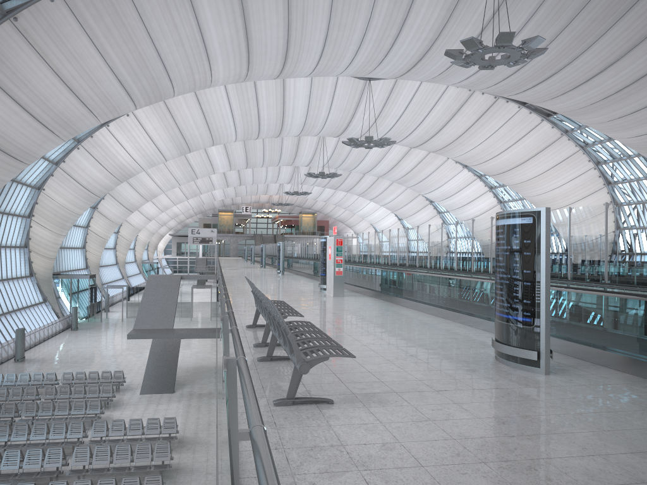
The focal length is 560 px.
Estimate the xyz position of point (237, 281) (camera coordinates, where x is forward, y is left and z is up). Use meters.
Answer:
(24.89, 3.80, -1.73)

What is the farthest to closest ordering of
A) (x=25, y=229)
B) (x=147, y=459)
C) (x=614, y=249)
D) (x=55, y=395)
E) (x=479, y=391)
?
(x=25, y=229) → (x=55, y=395) → (x=147, y=459) → (x=614, y=249) → (x=479, y=391)

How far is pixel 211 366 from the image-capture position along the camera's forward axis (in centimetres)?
3058

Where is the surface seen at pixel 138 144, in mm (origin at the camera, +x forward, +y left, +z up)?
(42594, 14049, 7469)

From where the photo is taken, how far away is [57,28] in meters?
22.5

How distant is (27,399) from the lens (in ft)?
71.7

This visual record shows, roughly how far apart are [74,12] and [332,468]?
2372cm

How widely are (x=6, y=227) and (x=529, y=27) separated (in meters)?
34.7

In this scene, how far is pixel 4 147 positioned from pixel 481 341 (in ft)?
81.9

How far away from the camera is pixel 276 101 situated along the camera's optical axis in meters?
43.0

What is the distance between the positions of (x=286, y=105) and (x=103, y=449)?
32.7 meters

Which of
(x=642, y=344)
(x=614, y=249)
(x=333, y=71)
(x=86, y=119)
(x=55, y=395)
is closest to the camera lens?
(x=642, y=344)

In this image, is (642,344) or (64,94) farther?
(64,94)

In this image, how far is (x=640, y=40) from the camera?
92.4 feet

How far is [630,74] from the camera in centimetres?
3026

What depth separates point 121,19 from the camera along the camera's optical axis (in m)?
23.3

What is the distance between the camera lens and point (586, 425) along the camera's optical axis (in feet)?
14.5

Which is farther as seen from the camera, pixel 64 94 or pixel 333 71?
pixel 333 71

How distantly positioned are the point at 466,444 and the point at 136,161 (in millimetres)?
44187

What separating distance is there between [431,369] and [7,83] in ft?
77.8

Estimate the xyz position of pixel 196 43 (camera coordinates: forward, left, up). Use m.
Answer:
(25.95, 5.87, 9.20)

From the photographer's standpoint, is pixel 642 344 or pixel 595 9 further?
pixel 595 9

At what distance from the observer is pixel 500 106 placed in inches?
1754
